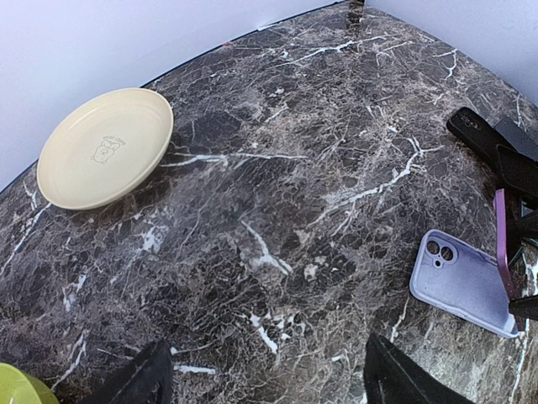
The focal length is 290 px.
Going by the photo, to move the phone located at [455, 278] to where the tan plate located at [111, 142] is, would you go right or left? Left
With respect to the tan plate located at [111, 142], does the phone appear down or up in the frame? Down
